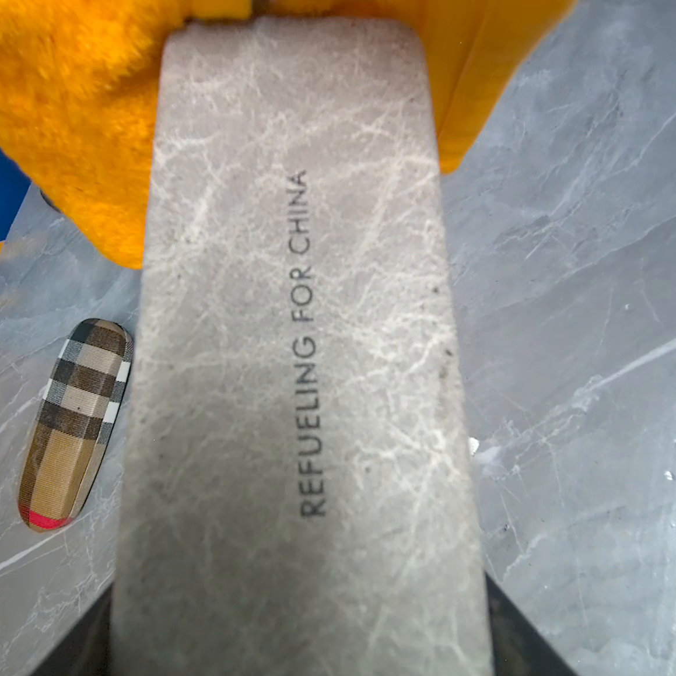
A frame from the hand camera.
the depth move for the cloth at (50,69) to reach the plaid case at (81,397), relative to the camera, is farther
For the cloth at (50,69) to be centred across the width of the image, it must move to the right.
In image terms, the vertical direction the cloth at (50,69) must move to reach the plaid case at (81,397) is down.
